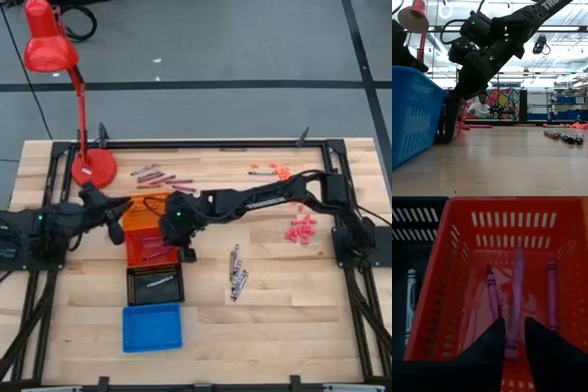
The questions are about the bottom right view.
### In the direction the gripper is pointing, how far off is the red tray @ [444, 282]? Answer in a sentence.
Only counting the approach direction, the red tray @ [444, 282] is forward of the fingertip plane by 37 millimetres.

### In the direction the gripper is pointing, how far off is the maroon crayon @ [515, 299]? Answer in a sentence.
Only counting the approach direction, the maroon crayon @ [515, 299] is forward of the fingertip plane by 56 millimetres.

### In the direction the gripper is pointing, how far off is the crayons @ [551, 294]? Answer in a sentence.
Only counting the approach direction, the crayons @ [551, 294] is forward of the fingertip plane by 58 millimetres.

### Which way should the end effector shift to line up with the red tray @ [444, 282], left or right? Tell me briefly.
The red tray @ [444, 282] is positioned to the gripper's left.

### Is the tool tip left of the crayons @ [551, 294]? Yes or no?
yes

